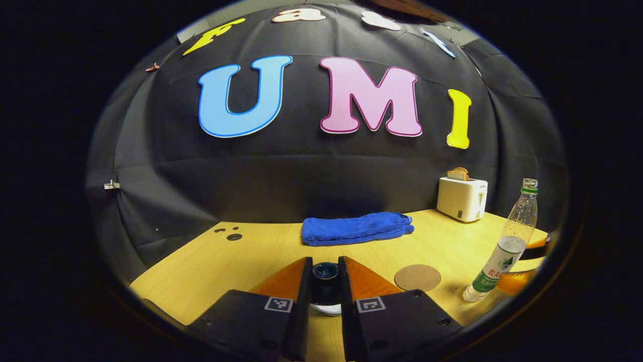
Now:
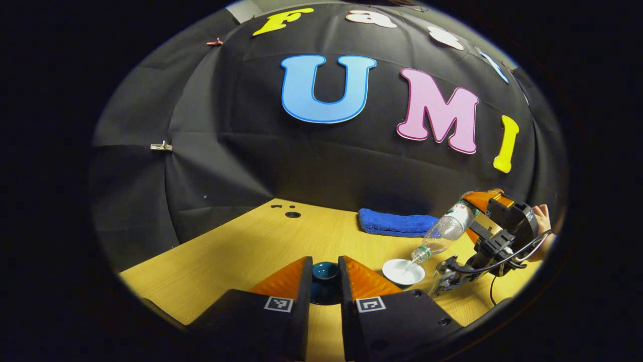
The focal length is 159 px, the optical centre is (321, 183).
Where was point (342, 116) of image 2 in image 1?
[258, 124]
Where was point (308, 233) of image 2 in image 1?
[247, 257]
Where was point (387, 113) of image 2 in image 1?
[308, 111]
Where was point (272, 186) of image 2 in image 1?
[213, 210]
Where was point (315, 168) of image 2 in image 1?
[245, 185]
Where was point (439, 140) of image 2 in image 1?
[374, 127]
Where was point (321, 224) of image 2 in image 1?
[262, 244]
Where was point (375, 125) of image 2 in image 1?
[296, 127]
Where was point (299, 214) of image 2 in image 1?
[241, 235]
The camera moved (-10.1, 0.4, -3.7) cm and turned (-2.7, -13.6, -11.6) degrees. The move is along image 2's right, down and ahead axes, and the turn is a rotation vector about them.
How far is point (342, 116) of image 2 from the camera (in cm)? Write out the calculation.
In image 1: (258, 124)
Lens distortion: too large to triangulate
Estimated depth ~ 43.6 cm
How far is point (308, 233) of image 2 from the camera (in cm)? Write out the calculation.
In image 1: (247, 257)
Lens distortion: too large to triangulate
Estimated depth ~ 40.2 cm
